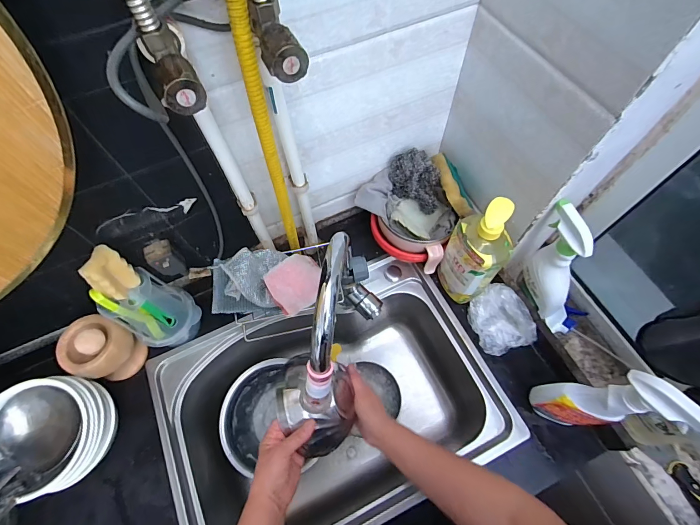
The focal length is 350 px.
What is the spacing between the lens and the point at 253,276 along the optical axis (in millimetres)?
556

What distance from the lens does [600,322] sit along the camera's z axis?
2.172 ft

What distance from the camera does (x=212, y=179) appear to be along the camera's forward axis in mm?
519

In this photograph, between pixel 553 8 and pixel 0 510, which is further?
pixel 0 510

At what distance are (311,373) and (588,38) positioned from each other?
1.511ft

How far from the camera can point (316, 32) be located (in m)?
0.41

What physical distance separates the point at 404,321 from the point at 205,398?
0.46 metres

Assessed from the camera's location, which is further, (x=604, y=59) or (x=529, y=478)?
(x=529, y=478)

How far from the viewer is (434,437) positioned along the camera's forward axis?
0.75 m

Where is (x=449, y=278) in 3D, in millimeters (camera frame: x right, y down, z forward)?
(191, 31, 676)

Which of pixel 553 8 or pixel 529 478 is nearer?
pixel 553 8

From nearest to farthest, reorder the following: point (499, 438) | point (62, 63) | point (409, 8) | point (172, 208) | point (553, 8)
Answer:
point (62, 63)
point (553, 8)
point (409, 8)
point (172, 208)
point (499, 438)

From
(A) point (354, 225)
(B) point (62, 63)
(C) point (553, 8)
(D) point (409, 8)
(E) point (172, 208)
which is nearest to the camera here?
(B) point (62, 63)

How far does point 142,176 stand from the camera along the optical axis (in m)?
0.47

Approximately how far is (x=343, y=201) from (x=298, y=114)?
0.25 meters

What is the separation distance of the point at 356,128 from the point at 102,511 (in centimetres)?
75.8

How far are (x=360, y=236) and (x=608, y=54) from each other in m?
0.50

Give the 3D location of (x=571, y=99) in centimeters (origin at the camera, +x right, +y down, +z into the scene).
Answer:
(25.8, -19.0, 41.2)

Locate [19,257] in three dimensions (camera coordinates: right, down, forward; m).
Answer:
(-0.343, -0.005, 0.366)

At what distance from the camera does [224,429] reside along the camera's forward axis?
0.72m

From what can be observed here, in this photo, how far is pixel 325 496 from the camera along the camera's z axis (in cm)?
73.8

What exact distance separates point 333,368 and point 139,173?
1.167 ft

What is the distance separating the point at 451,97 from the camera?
24.01 inches
